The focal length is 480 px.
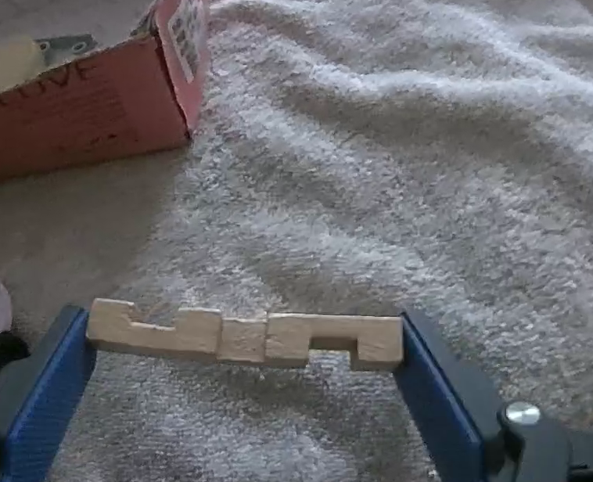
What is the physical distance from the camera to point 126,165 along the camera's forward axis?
0.588 feet

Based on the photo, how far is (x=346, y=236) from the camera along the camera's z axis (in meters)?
0.152

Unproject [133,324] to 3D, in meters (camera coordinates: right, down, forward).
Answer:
(-0.038, 0.020, 0.108)

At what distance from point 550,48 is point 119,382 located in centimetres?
22.0

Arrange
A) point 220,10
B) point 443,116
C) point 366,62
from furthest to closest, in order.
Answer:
point 220,10, point 366,62, point 443,116

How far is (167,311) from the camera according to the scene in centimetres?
14.5

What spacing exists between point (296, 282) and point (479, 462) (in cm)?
8.5

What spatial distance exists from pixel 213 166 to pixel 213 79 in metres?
0.052

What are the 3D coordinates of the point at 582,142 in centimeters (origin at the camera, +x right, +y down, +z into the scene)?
(10.2, -3.1, 14.5)

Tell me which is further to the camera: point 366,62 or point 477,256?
point 366,62

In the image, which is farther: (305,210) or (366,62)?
(366,62)

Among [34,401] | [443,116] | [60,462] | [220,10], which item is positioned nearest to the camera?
[34,401]

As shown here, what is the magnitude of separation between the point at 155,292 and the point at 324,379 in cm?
6.1

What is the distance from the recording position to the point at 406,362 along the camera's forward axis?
0.107m

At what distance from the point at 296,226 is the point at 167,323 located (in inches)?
2.02

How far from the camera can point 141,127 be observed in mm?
169

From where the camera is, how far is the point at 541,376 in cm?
11.5

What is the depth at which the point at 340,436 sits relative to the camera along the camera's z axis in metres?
0.120

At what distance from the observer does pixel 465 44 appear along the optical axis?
191mm

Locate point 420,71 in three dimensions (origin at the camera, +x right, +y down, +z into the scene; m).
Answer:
(0.053, -0.069, 0.186)

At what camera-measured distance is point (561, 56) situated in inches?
7.11

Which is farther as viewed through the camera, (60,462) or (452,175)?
(452,175)

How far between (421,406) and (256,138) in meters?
0.116
